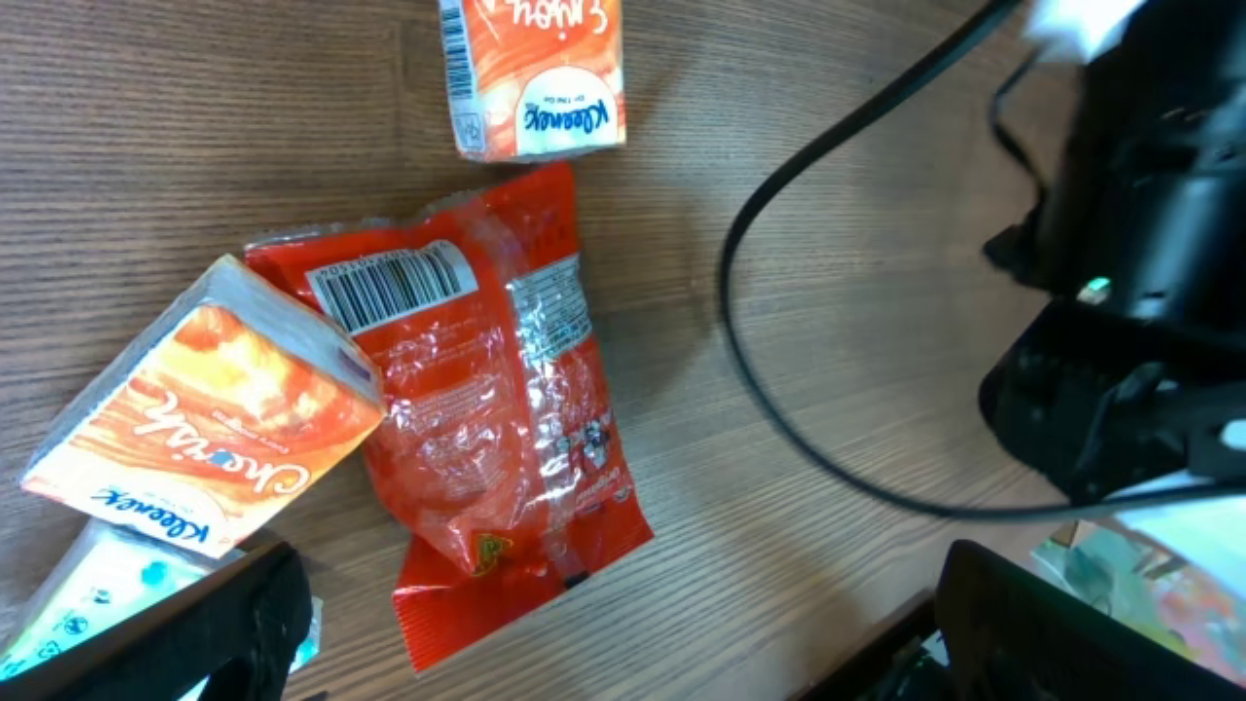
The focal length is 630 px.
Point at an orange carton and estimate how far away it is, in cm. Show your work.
Position in the image: (230, 405)
Opposite edges: (115, 523), (320, 318)
Span in the image = √((320 - 115)² + (523 - 318)²) = 290 px
Physical span ≈ 7.1 cm
Depth = focal length · physical span / span in the image = 630 · 7.1 / 290 = 15.4 cm
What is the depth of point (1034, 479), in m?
0.714
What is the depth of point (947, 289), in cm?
45.2
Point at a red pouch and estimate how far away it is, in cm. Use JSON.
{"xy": [452, 291], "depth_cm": 19.0}
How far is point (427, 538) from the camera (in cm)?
21.2
